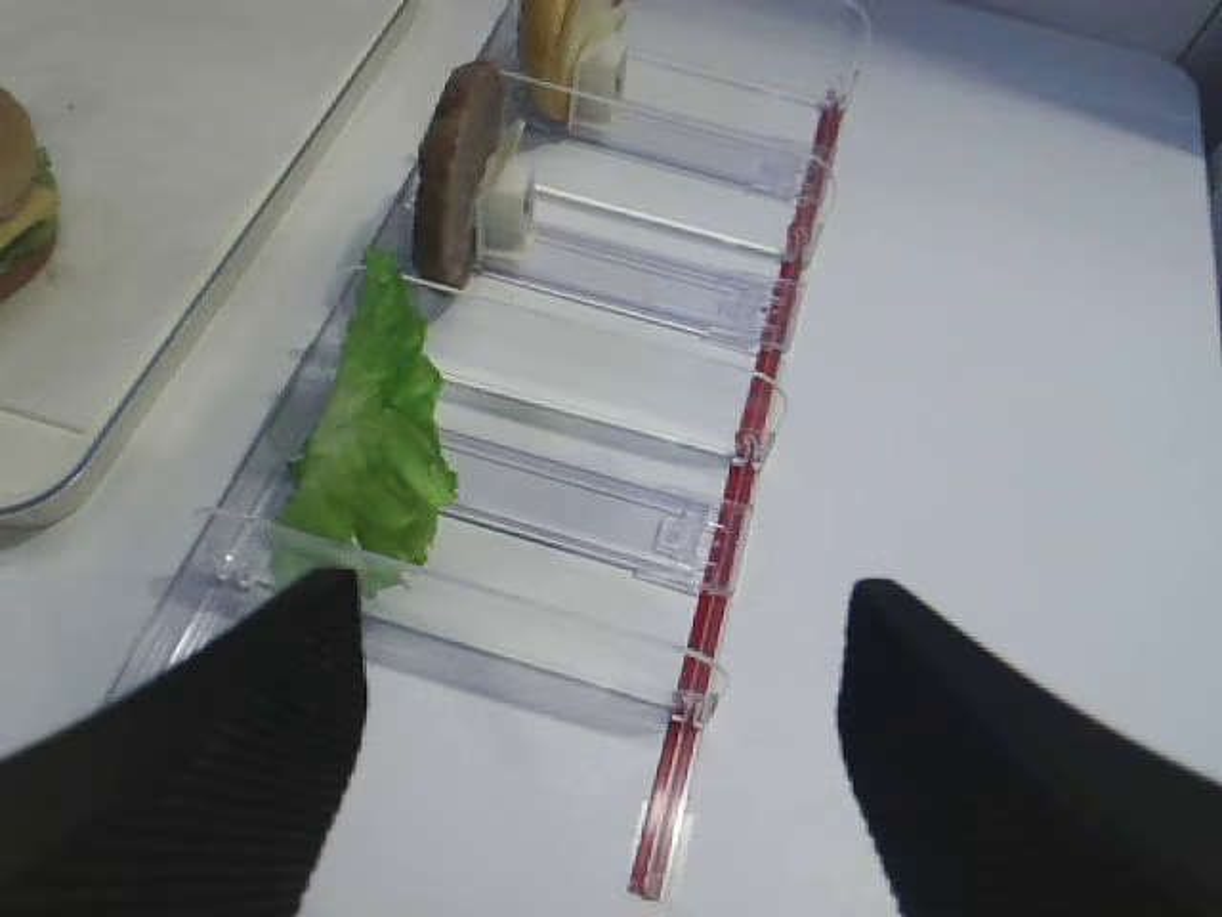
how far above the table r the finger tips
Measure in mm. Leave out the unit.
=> 204
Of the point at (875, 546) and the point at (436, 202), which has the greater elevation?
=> point at (436, 202)
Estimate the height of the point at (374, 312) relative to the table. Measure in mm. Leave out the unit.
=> 88
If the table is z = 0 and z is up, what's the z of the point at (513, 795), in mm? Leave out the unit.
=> 0
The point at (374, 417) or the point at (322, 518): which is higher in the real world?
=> point at (374, 417)
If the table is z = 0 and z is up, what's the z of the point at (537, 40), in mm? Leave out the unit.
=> 61
